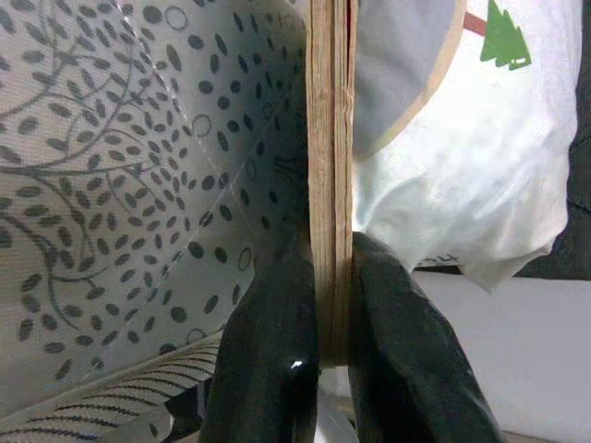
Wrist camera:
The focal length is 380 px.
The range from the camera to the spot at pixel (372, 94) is 26 cm.
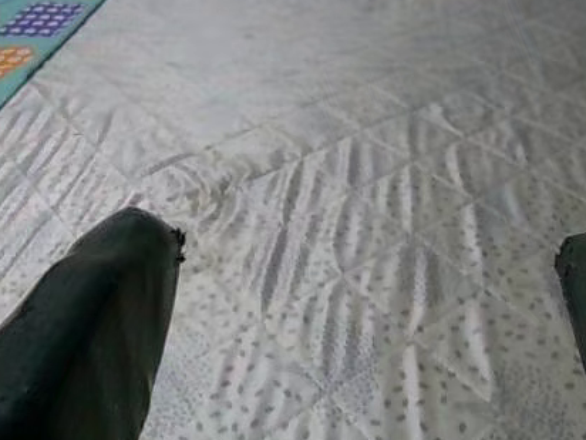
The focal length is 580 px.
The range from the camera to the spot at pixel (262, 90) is 86 cm.
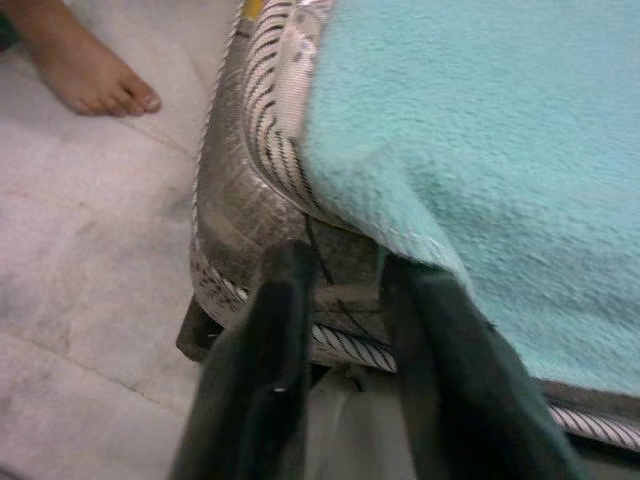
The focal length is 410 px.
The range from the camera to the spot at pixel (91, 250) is 54 cm.
